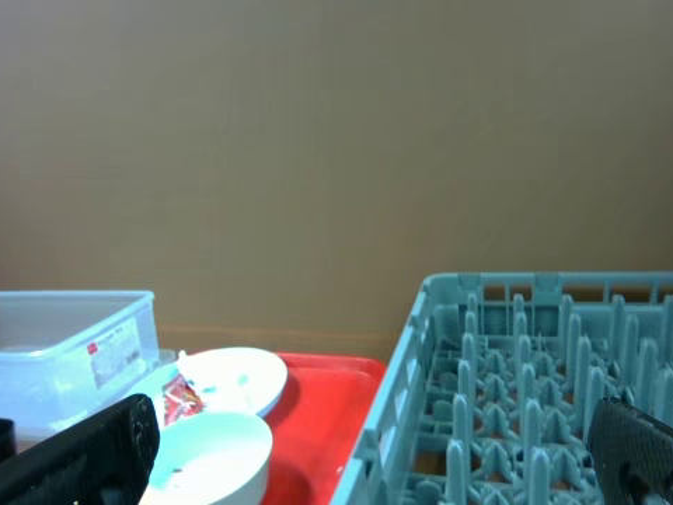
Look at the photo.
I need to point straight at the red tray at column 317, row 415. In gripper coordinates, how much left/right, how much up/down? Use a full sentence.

In gripper coordinates, pointing the fingers straight at the red tray at column 317, row 415 calls for a shift of 6 centimetres left and 29 centimetres down.

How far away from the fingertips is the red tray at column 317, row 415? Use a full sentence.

The gap between the jaw tips and the red tray at column 317, row 415 is about 42 centimetres.

